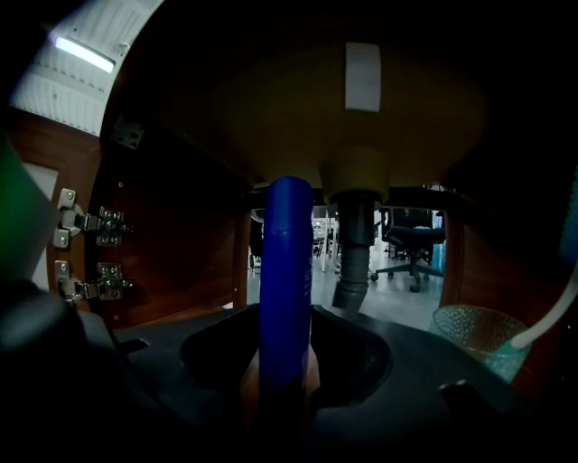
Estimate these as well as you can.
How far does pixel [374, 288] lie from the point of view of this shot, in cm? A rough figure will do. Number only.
81
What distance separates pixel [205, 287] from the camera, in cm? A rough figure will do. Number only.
28
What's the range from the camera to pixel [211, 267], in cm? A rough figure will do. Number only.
30
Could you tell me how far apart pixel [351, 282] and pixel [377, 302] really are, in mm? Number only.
681
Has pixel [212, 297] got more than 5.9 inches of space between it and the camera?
yes
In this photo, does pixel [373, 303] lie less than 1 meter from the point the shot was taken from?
yes
